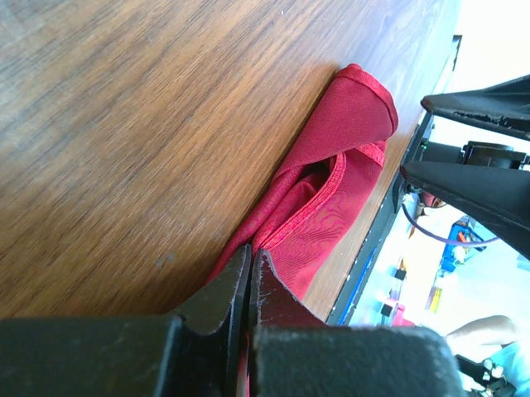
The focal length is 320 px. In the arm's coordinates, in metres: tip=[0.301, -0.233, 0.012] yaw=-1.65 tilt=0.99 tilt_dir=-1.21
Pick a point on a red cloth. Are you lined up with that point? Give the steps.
Red cloth: at (325, 181)
Spot straight below the gripper: (240, 248)
Error right in the picture ≈ 0.047 m
Error up in the picture ≈ 0.023 m
Picture right, in the arm's axes = (cos(yaw), sin(yaw)) = (cos(-1.65), sin(-1.65)) = (-0.079, -0.997)
Picture up, in the arm's axes = (-sin(yaw), cos(yaw)) = (0.997, -0.079)
Move = error right × picture right + error up × picture up = 0.047 × (-0.079, -0.997) + 0.023 × (0.997, -0.079) = (0.019, -0.049) m
Goal = tip + move = (0.301, -0.233) + (0.019, -0.049) = (0.320, -0.282) m
Distance to move = √(0.019² + (-0.049)²) = 0.053 m
Lined up (within 0.02 m)? 0.053 ≥ 0.02, so no
